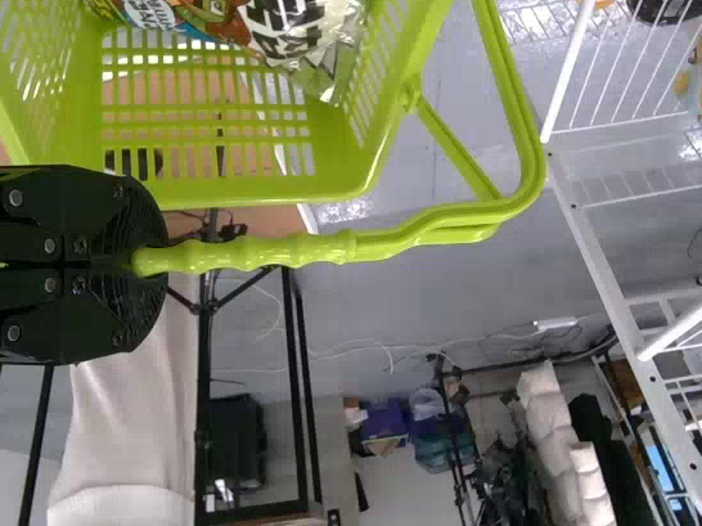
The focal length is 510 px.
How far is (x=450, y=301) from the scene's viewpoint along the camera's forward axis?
94.87 inches

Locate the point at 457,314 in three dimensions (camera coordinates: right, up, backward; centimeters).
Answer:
(52.9, -25.8, -254.4)

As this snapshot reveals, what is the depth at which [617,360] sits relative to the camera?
3.248 m

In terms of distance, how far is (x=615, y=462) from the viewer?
9.001 feet

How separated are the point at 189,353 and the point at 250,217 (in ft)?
1.711

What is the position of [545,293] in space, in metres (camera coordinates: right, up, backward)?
(0.942, -0.150, -2.466)

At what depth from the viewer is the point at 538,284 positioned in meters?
2.376

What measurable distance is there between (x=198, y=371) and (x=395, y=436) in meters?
2.670

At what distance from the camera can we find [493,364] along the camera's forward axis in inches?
126.69

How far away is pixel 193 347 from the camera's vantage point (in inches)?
49.46

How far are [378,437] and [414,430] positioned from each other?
281 millimetres

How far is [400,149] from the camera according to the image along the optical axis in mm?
1548

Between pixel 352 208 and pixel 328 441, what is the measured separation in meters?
2.216

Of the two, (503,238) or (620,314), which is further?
(503,238)

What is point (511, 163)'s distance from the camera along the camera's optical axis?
1.627 metres
